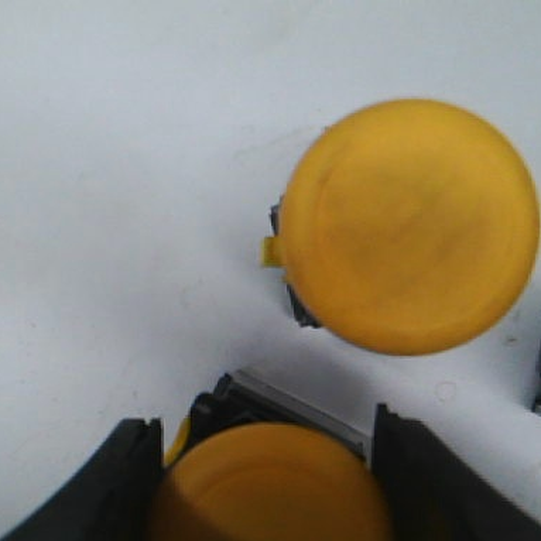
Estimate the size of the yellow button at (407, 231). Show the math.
Real size ≈ 3.7 cm
Edge pixels: (362, 345), (457, 107)
Size in pixels = √((457 - 362)² + (345 - 107)²) = 256 px
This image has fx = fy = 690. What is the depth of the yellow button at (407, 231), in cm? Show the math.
Distance = focal length · real size / size in pixels = 690 · 3.7 / 256 = 10.0 cm
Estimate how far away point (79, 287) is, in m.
0.176
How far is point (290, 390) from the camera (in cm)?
17.6
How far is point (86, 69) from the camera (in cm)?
17.5
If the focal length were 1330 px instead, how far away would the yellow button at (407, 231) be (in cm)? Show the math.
Distance = focal length · real size / size in pixels = 1330 · 3.7 / 256 = 19.2 cm
